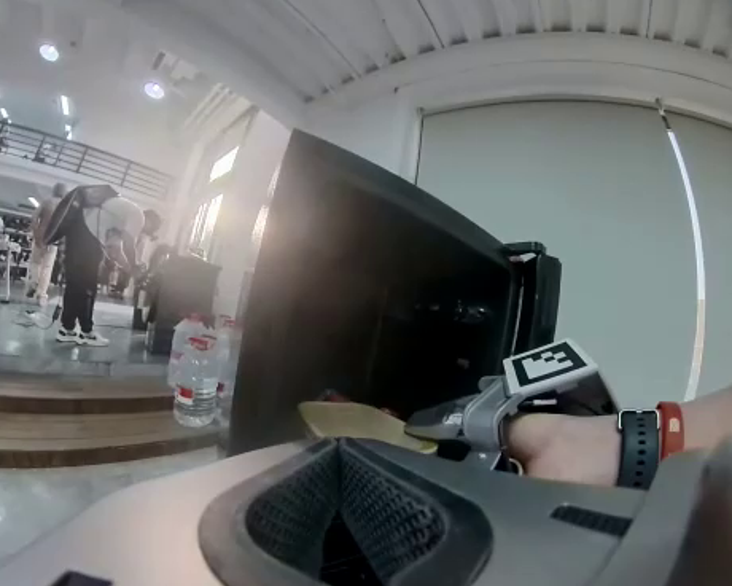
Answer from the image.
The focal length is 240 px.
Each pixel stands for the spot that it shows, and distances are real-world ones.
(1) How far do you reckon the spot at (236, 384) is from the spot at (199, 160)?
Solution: About 613.5 cm, straight-line.
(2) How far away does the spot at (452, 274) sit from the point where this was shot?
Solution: That's 42.1 cm.
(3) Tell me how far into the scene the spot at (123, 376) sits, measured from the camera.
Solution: 110.1 cm, roughly.
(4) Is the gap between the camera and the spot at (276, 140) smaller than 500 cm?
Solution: Yes.
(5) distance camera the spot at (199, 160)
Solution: Somewhere near 425.5 cm.
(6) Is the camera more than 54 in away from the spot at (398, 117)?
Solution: Yes.
